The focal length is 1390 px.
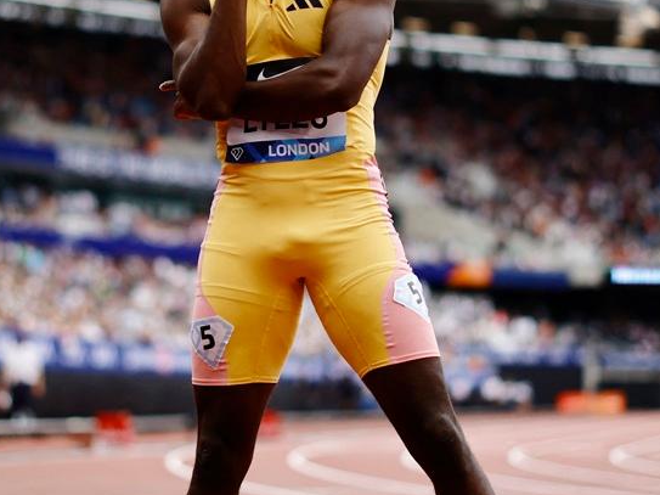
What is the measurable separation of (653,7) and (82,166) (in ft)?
57.2

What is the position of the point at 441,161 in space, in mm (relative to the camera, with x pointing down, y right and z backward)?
(-3016, 3902, -48547)

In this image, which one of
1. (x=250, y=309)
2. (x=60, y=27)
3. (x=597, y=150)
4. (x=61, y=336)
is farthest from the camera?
(x=597, y=150)

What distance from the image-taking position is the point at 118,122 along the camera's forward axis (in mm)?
41578

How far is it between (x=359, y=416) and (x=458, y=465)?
32.2 m

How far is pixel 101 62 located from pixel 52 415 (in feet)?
68.3

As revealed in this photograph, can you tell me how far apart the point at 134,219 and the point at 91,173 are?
5.94 feet

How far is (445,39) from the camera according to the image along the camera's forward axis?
167ft

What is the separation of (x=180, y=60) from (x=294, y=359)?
29.5m

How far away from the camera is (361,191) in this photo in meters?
3.70

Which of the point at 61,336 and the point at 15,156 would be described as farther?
the point at 15,156

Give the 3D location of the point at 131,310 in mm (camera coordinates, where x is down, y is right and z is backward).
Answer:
(1483, -4651, -32458)

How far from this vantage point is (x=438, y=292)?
46869 millimetres

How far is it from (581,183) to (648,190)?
7.82ft

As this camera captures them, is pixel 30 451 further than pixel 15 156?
No

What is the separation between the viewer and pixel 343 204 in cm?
367

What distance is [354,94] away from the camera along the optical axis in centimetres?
353

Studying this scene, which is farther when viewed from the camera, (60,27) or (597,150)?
(597,150)

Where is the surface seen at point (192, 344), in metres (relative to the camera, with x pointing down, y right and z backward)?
(0.26, -0.37, -3.76)

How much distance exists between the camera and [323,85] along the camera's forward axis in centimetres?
353

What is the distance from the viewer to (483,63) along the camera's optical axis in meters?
52.8

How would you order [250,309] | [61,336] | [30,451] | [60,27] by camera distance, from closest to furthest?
[250,309] < [30,451] < [61,336] < [60,27]

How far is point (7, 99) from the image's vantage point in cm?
3919
